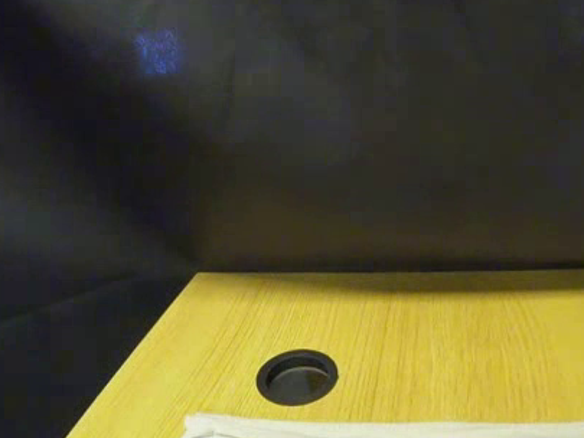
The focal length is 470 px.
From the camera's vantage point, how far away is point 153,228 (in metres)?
0.371

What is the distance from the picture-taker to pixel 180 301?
37.1 cm

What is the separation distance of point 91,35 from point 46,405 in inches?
15.91

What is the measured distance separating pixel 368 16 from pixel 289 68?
59 millimetres

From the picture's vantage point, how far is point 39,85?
297mm

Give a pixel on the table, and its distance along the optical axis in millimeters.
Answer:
(558, 333), 255 millimeters

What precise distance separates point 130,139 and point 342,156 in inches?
6.03

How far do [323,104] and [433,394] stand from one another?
20.5 centimetres

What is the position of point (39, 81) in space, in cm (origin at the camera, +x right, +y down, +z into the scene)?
(-18.9, -12.0, 29.6)

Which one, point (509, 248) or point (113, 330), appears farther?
point (113, 330)

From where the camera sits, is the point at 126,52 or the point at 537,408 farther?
the point at 126,52

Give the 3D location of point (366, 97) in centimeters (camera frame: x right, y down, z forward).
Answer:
(4.3, -8.3, 26.3)

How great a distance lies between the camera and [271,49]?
10.10 inches

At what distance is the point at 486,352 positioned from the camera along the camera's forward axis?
257 millimetres

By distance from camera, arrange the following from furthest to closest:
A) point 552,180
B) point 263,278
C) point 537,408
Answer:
1. point 263,278
2. point 552,180
3. point 537,408

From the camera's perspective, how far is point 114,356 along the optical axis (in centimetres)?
40.8

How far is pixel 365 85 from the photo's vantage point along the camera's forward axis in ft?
0.848

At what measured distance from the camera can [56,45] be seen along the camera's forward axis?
276mm
